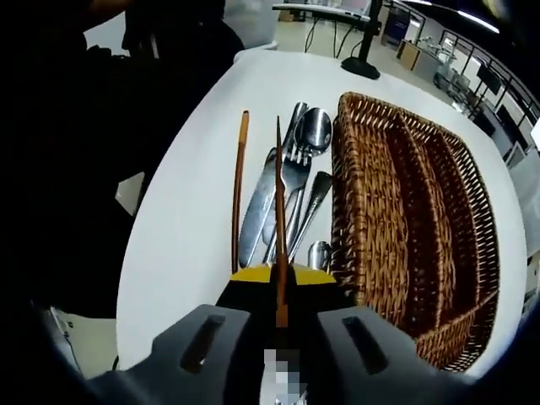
pixel (400, 70) vs pixel (376, 295) nearer: pixel (376, 295)
pixel (399, 263) vs pixel (379, 74) nearer: pixel (399, 263)
straight-line distance pixel (237, 213) to pixel (399, 263): 16.2 centimeters
depth reading for pixel (318, 221): 15.8 centimeters
